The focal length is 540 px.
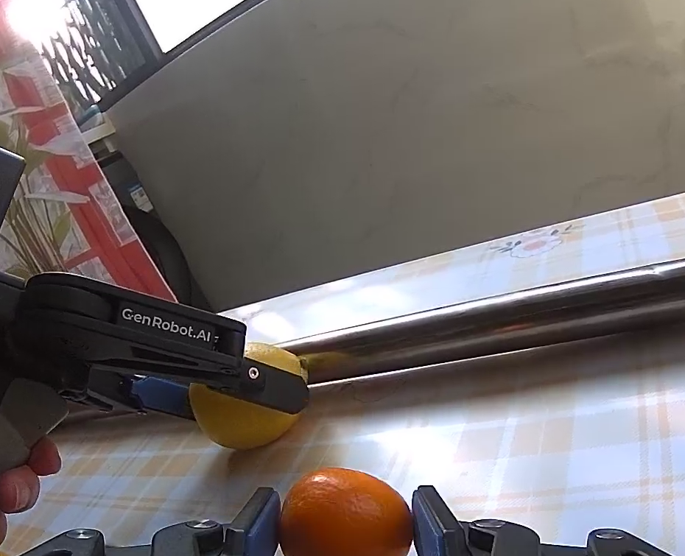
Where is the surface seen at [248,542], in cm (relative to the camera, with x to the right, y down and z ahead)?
(-1.9, 5.1, 9.8)

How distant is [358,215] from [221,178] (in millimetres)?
465

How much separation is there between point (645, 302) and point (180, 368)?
198 mm

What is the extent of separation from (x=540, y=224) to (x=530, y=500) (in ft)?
4.27

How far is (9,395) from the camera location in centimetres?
17.4

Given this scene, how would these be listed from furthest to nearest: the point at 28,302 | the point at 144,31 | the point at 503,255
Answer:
the point at 144,31 → the point at 503,255 → the point at 28,302

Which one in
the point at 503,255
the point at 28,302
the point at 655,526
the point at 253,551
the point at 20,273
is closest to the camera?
the point at 253,551

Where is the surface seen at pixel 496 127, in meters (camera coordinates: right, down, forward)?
(0.380, -0.389, 1.315)

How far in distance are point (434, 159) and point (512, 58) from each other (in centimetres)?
34.4

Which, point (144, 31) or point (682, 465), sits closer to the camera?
point (682, 465)

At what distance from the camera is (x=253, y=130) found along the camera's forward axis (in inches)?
62.48

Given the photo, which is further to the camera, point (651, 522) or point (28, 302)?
point (28, 302)

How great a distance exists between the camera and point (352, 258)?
1.64 meters

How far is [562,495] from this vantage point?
16.6 cm

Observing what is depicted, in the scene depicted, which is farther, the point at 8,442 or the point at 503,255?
the point at 503,255

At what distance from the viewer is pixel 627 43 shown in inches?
42.84

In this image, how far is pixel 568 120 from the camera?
123.1cm

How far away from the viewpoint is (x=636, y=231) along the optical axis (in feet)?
1.09

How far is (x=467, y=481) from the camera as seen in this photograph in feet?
0.64

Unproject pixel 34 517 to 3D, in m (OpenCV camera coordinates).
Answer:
(-0.227, 0.165, 0.327)

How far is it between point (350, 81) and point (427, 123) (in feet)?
0.77

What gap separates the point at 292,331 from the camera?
0.43 metres

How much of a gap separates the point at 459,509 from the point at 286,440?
0.400ft
